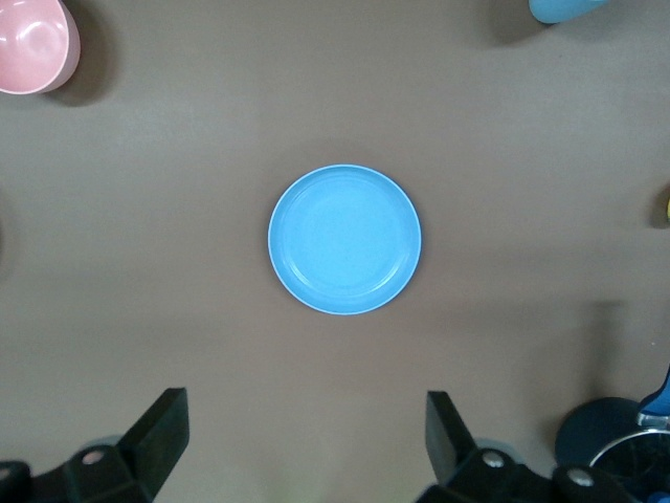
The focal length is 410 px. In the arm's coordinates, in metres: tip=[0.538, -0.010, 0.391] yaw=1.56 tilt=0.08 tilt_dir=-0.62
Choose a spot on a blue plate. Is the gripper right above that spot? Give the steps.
Blue plate: at (344, 238)
Where the gripper would land: (339, 245)
Gap right in the image ≈ 0.007 m
Gap up in the image ≈ 0.010 m
Image right, in the arm's axes = (cos(yaw), sin(yaw)) = (cos(1.56), sin(1.56)) = (0.011, 1.000)
Image up, in the arm's axes = (-sin(yaw), cos(yaw)) = (-1.000, 0.011)
Move = gap right · image right + gap up · image up = 0.007 · (0.011, 1.000) + 0.010 · (-1.000, 0.011) = (-0.010, 0.007) m
New position = tip + move = (0.538, -0.010) + (-0.010, 0.007) = (0.528, -0.003) m
Length of the move = √((-0.010)² + 0.007²) = 0.012 m
Lined up (within 0.02 m)? 0.012 < 0.02, so yes
